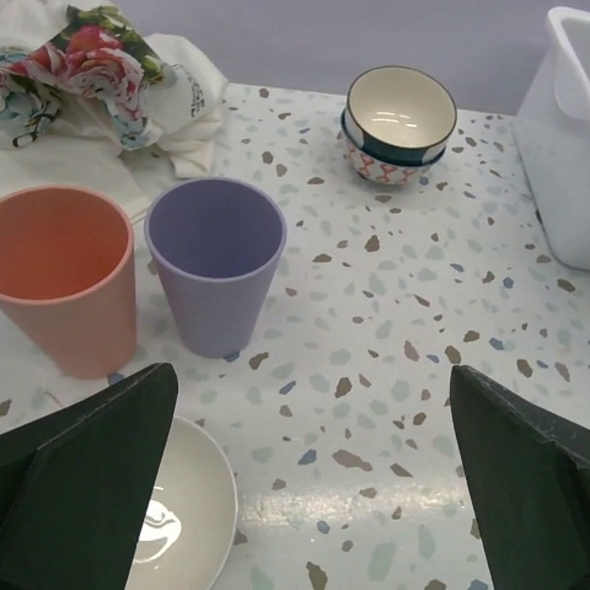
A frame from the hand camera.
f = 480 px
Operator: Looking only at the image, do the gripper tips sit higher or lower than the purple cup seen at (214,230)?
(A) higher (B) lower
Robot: (B)
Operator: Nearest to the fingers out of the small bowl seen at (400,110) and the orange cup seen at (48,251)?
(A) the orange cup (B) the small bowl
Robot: (A)
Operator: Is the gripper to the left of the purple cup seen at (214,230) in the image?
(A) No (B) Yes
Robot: (A)
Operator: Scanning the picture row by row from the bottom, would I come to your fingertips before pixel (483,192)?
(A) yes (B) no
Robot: (A)
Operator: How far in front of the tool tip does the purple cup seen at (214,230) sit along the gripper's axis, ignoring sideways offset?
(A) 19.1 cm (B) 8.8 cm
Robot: (A)
